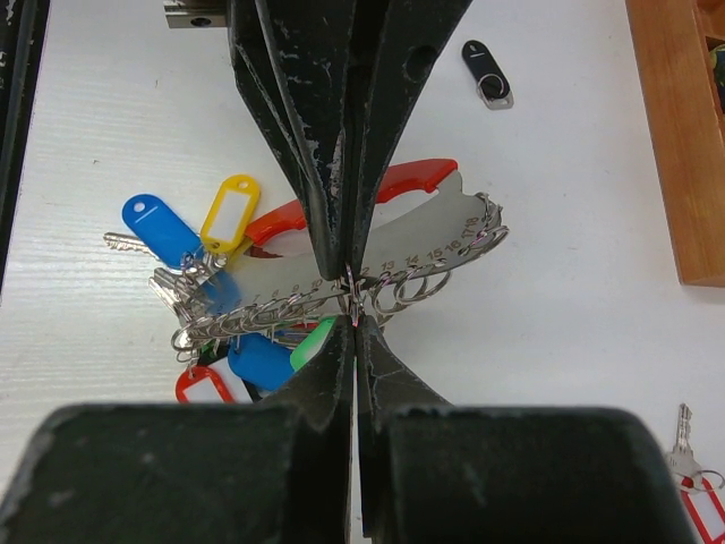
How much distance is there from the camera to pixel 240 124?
25.7cm

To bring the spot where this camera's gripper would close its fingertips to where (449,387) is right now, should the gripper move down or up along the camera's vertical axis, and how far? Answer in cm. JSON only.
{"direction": "down", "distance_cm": 4.8}

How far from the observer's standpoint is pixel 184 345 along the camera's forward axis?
0.221m

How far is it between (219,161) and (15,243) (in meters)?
0.107

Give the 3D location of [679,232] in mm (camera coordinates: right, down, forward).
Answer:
(227, -29, 314)

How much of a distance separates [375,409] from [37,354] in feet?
0.668

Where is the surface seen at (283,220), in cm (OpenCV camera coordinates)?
(-4.2, -2.8, 23.7)

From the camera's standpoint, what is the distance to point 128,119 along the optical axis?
0.242 meters

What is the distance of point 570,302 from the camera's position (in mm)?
285

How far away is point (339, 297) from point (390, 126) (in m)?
0.064

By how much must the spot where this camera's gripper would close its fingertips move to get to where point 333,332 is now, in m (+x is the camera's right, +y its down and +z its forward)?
(-0.006, 0.000, -0.026)

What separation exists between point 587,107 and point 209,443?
375 millimetres

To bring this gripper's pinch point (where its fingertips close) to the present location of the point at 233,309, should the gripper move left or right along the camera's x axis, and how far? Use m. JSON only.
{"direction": "left", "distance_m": 0.054}

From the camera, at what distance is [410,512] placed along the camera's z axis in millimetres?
30

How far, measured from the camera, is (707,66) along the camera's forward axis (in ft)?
0.991

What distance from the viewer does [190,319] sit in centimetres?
21.5

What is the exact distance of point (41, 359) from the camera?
20.5 centimetres

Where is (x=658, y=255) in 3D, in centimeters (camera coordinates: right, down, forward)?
(21.2, -1.3, 31.3)

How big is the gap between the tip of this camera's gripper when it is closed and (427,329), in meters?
0.115

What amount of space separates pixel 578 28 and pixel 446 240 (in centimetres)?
30.9

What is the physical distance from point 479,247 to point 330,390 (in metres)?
0.075

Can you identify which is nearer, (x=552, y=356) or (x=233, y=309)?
(x=233, y=309)

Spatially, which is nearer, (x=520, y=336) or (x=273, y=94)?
(x=273, y=94)

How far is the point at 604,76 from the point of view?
344mm

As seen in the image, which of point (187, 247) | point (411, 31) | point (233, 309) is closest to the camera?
point (411, 31)

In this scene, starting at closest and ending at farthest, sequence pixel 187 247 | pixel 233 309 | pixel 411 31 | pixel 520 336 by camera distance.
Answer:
pixel 411 31 → pixel 233 309 → pixel 187 247 → pixel 520 336

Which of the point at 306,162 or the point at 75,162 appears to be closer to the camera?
the point at 306,162
